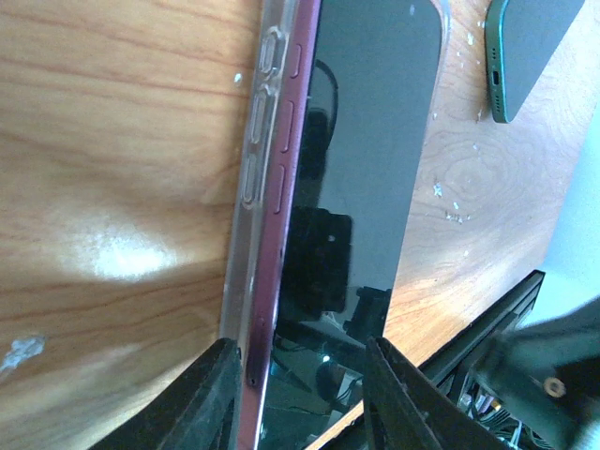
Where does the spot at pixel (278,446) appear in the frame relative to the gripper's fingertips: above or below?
below
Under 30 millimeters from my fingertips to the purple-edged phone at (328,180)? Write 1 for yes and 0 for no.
0
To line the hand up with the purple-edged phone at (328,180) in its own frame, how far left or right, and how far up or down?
right 7 millimeters and up 41 millimeters
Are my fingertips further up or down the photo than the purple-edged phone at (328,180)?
down
